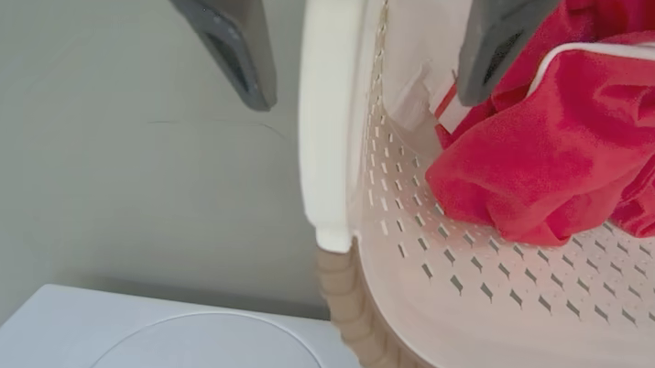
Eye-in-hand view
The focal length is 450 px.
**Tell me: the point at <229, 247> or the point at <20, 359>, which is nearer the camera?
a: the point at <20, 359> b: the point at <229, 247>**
a

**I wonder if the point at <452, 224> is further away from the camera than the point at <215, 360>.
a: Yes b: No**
b

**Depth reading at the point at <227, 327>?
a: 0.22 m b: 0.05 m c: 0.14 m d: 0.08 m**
a

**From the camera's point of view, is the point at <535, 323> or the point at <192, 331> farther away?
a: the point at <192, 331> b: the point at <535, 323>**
a

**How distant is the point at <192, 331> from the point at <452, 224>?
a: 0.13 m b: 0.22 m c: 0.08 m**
a

